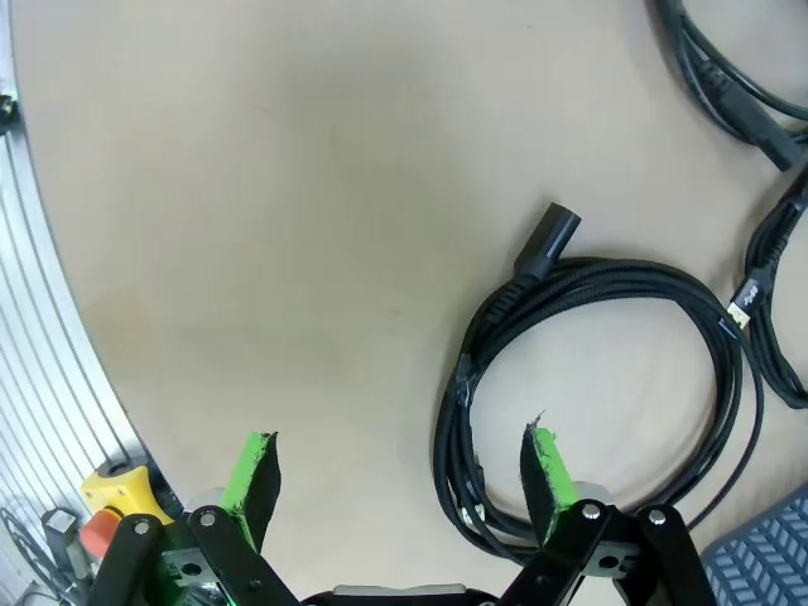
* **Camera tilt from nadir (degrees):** 14
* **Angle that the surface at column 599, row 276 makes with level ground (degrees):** 11
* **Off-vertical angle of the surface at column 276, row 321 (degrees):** 90
